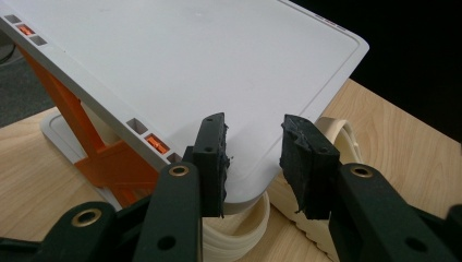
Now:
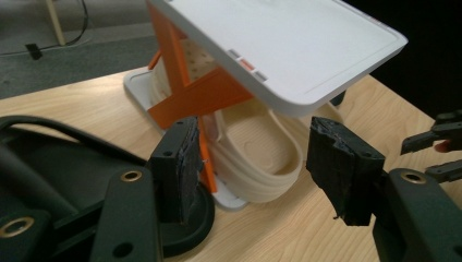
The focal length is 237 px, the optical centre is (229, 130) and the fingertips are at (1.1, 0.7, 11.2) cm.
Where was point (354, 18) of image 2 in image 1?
[308, 21]
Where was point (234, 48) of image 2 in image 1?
[138, 116]
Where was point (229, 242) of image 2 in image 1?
out of view
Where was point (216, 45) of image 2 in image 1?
[108, 113]
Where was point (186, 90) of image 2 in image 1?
[101, 157]
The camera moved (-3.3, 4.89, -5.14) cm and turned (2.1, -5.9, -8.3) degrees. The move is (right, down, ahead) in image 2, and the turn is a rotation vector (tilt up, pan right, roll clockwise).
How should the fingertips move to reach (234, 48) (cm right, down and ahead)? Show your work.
Match in image 1: (138, 116)
Lens distortion: small
Without the rotation = (138, 116) rotated by (-2.1, 5.9, 8.3) degrees = (167, 114)
Disparity in x = 167 - 234 = -67 px
Pixels from centre = 167 - 229 = -62 px
Depth = (focal length * move right - pixels from centre * move ahead) / disparity = (237 * (-3.3) - (-62) * (-5.14)) / (-67) = (-782.1 - 318.68) / (-67) = -1100.78 / (-67) = 16.4 cm
Right of the camera = (x - centre x) * depth / focal length = (234 - 229) * 16.4 / 237 = 0.3 cm
Down from the camera = (y - centre y) * depth / focal length = (48 - 130) * 16.4 / 237 = -5.7 cm
From the fingertips = (right, down, depth) - fingertips = (0.3, -5.7, 16.4) - (1.1, 0.7, 11.2) = (-0.8, -6.4, 5.2) cm
Is that point where the fingertips would close? no
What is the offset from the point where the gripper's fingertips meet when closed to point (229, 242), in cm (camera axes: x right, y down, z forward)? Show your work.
Match in image 1: out of view, so can't triangulate
Estimated depth ~ 24.5 cm
Right of the camera ~ -0.1 cm
Down from the camera ~ 11.7 cm
From the fingertips = (right, down, depth) - fingertips = (-0.1, 11.7, 24.5) - (1.1, 0.7, 11.2) = (-1.2, 11.0, 13.3) cm
Is that point where the fingertips would close? no
